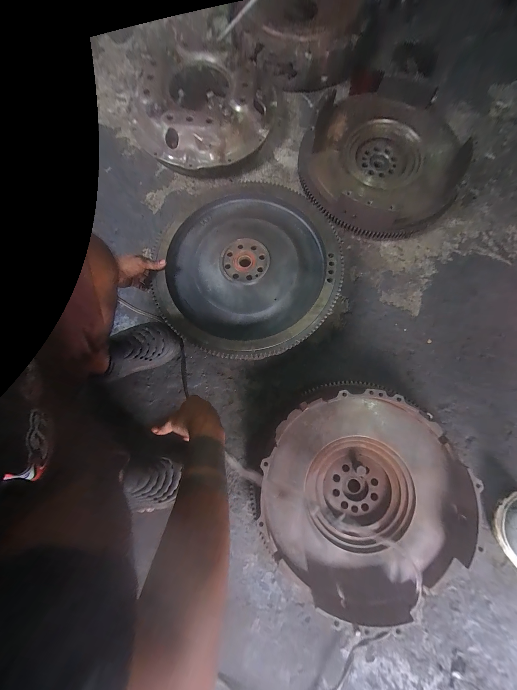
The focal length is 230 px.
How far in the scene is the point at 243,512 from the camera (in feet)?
1.85

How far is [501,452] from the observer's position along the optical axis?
0.58 m

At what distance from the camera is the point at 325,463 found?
1.768 feet

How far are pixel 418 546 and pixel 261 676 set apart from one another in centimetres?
45.1

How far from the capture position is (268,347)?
1.698ft

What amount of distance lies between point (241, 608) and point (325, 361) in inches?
24.26

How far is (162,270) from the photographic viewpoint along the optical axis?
0.57 metres

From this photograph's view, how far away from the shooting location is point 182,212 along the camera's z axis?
0.58 metres

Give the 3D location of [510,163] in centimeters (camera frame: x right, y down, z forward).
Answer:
(80.4, -57.7, 72.6)

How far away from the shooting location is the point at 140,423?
59.5 cm

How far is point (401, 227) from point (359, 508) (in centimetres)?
73.4

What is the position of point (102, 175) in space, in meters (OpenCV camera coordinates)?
(-0.501, -0.545, 0.730)

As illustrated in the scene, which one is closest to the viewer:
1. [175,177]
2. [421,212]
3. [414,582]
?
[414,582]

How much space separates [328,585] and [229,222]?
34.73 inches

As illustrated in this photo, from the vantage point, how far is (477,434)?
1.929 feet

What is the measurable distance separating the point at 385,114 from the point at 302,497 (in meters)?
1.16

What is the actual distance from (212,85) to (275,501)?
3.964 feet

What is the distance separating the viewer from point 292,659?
512mm

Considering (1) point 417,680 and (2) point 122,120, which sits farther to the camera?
(2) point 122,120

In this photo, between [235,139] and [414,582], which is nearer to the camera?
[414,582]

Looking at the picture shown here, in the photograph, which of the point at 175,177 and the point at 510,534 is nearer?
the point at 510,534

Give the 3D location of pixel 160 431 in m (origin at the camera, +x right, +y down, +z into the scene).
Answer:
(-0.168, 0.149, 0.392)

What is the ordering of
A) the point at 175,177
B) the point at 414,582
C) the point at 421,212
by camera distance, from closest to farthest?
the point at 414,582 < the point at 421,212 < the point at 175,177
